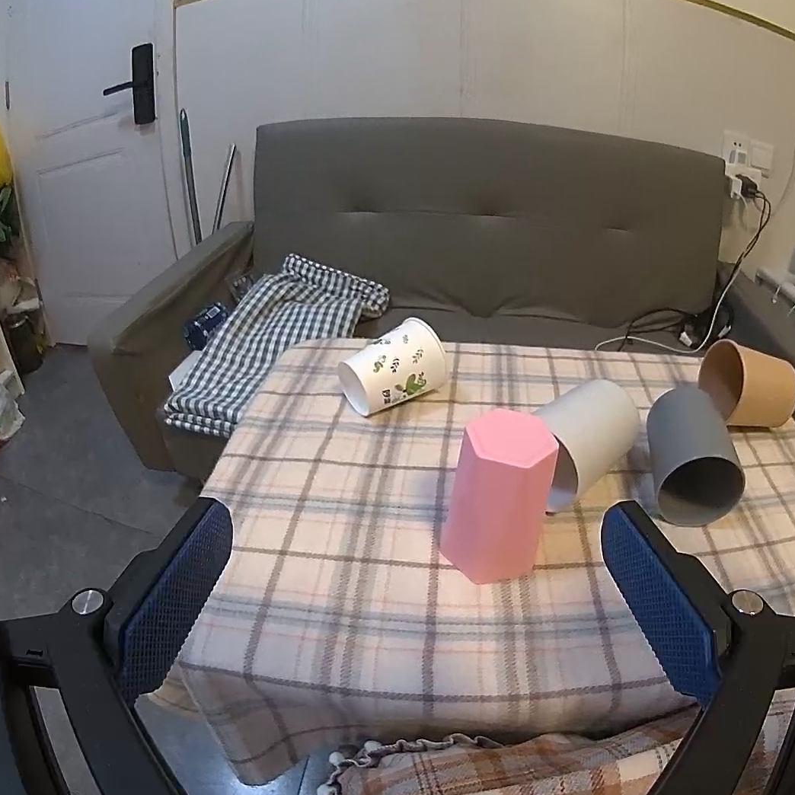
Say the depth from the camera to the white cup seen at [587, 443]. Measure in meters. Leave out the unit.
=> 0.296
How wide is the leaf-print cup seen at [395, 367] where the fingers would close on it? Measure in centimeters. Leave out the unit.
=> 6.1
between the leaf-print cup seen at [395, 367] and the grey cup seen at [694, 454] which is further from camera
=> leaf-print cup
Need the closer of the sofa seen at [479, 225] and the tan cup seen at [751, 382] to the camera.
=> tan cup
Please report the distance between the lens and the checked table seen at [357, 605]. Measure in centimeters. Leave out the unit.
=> 25.8
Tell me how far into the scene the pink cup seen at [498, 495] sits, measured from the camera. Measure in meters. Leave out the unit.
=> 0.242
